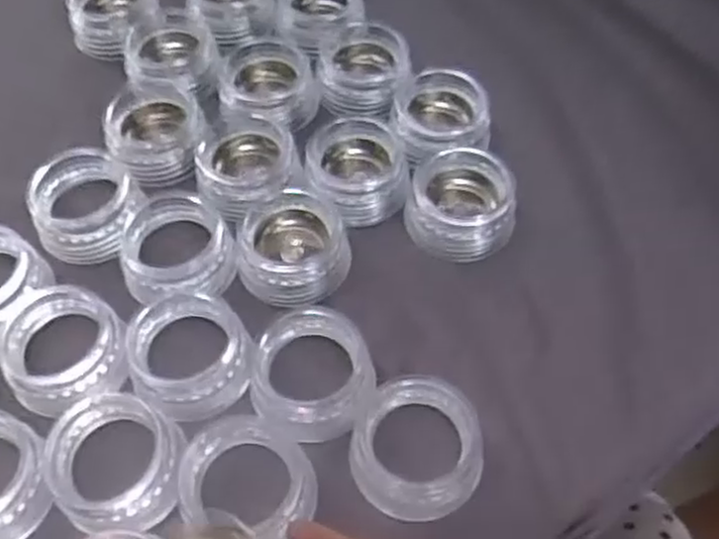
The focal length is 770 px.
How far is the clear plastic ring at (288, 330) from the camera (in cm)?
39.5
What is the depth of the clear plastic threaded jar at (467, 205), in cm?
45.1
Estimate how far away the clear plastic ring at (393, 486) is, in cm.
37.6
